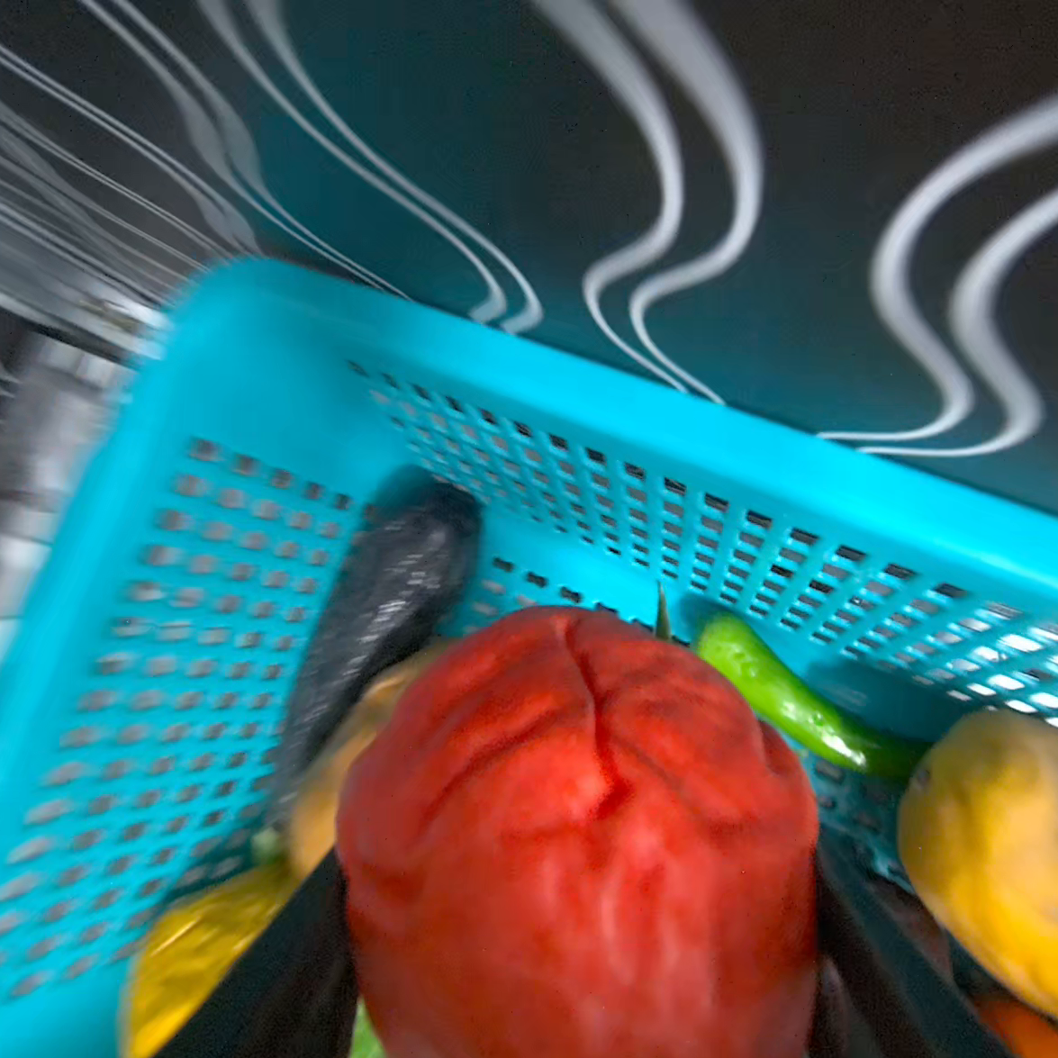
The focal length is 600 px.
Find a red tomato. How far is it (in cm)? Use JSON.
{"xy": [574, 803], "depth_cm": 7.0}
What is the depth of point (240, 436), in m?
0.18
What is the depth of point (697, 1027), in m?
0.07
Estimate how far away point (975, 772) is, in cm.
15.4
